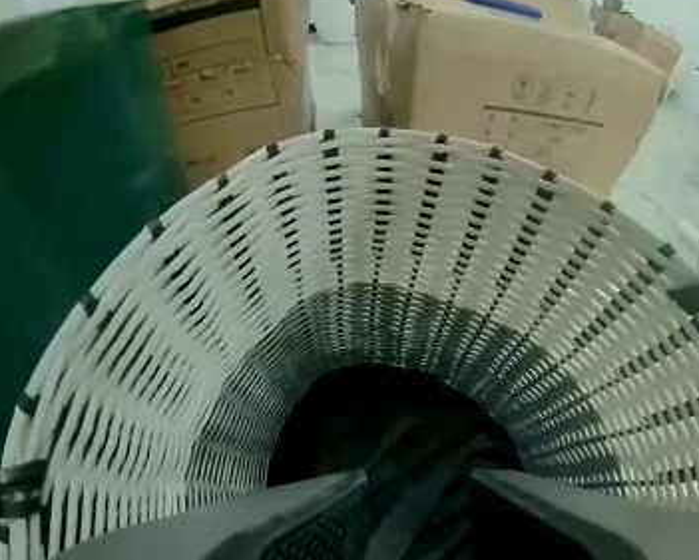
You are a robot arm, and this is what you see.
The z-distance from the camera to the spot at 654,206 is 79.6 centimetres.
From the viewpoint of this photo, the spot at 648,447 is 12.4 centimetres away.
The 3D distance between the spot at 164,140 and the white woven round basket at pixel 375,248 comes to 39.0 centimetres.
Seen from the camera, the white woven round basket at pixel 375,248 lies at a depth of 27.3 centimetres.
